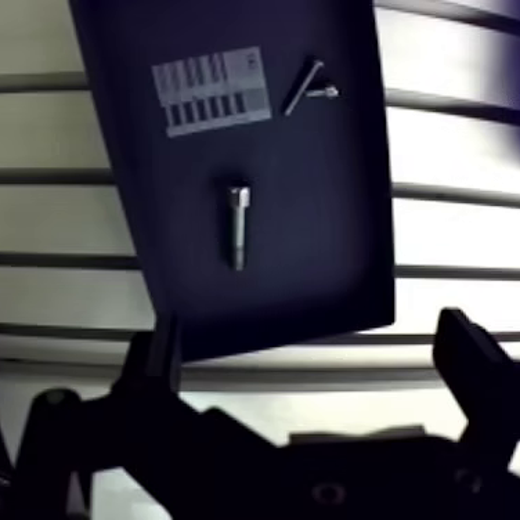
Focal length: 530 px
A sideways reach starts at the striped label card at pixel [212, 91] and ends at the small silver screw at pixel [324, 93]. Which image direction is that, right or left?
right
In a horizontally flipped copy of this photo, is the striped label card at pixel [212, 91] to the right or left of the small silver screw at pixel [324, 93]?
right
